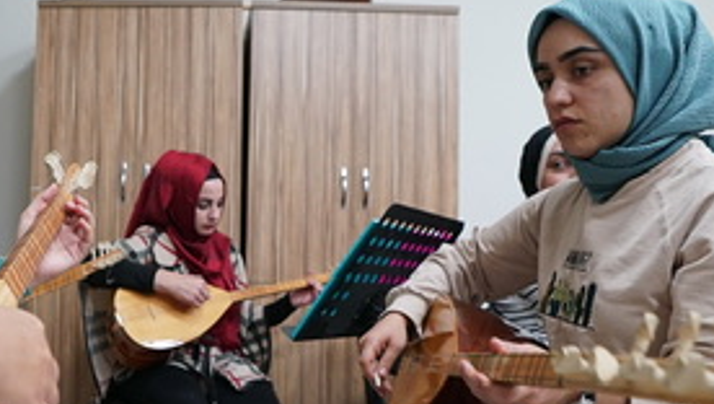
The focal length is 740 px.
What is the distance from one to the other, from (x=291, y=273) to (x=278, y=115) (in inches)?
25.3

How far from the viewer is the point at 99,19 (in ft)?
9.52

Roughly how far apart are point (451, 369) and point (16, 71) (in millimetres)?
2786

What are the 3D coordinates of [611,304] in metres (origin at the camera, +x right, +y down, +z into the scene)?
(0.37, 0.16, 1.26)

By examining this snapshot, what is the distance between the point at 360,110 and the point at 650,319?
8.27 ft

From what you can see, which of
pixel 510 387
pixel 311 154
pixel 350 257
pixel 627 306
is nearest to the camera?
pixel 510 387

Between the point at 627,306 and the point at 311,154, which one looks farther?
the point at 311,154

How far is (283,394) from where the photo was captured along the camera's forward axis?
2979 millimetres

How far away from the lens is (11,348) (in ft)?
1.81

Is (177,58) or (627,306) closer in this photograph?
(627,306)

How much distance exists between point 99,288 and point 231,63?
1.09 meters

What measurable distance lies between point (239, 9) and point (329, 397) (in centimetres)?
161

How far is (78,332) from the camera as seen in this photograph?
2.83 meters

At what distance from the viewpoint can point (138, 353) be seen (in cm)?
230

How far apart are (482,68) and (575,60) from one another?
7.77 ft

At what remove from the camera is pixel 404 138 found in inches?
123

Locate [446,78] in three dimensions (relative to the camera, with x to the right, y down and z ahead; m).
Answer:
(0.33, -0.50, 3.18)

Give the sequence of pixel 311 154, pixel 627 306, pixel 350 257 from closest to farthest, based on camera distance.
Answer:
pixel 627 306, pixel 350 257, pixel 311 154

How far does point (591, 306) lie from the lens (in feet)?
4.22

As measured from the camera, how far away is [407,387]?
57.7 inches

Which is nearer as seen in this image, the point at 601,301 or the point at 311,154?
the point at 601,301

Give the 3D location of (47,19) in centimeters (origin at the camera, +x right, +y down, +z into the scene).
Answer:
(-127, -76, 288)

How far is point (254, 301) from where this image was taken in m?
2.83
